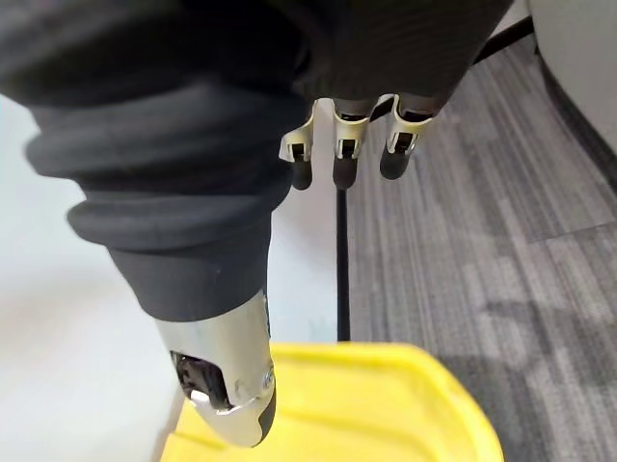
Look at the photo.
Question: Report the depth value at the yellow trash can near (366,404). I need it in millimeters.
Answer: 223 millimeters

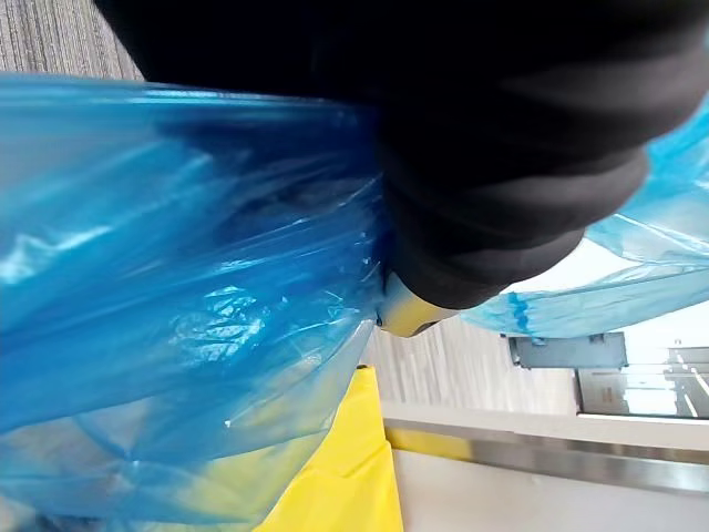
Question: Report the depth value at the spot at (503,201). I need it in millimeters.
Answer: 71 millimeters

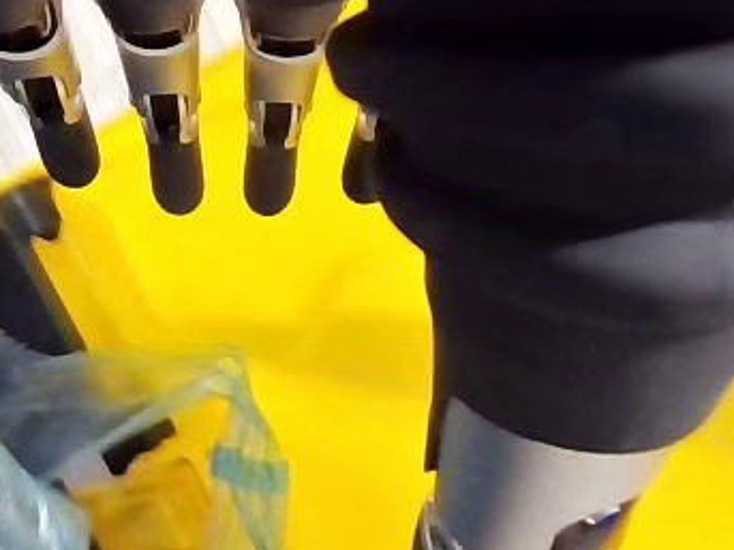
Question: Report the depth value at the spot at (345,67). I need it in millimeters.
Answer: 87 millimeters

